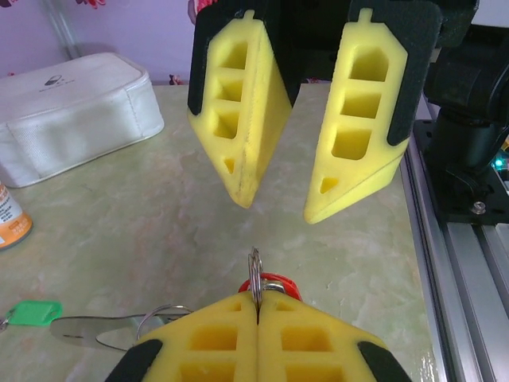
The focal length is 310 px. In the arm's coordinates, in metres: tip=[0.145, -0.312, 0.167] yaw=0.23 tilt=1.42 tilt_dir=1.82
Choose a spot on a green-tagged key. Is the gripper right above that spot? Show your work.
Green-tagged key: pixel (30, 313)
Where the gripper would land: below the image
Offset right in the image ≈ -0.220 m
Offset up in the image ≈ 0.086 m
Image right, in the arm's axes = (cos(yaw), sin(yaw)) = (cos(0.23), sin(0.23)) = (0.974, 0.228)
Image up, in the arm's axes = (-sin(yaw), cos(yaw)) = (-0.228, 0.974)
Move = offset right * image right + offset up * image up = -0.220 * (0.974, 0.228) + 0.086 * (-0.228, 0.974) = (-0.234, 0.034) m
New position = tip + move = (0.145, -0.312) + (-0.234, 0.034) = (-0.089, -0.278) m
Distance to move = sqrt((-0.234)^2 + 0.034^2) = 0.236 m
Lined up (within 0.02 m)? 0.236 >= 0.02, so no
